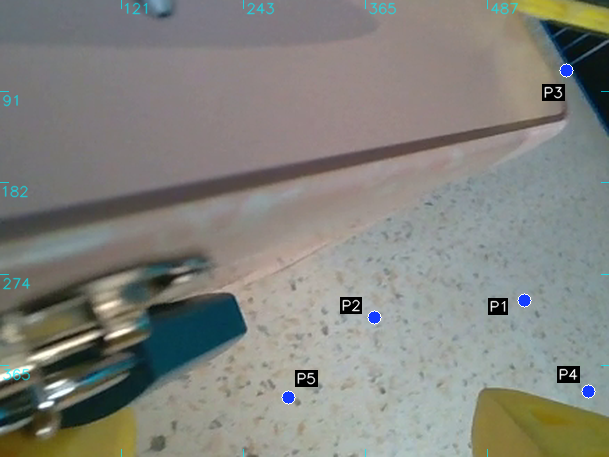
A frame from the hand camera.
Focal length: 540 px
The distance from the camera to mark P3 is 53 centimetres.
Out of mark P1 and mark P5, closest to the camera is mark P5.
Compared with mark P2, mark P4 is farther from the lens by 8 centimetres.
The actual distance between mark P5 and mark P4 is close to 19 centimetres.
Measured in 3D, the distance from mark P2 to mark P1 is 11 centimetres.
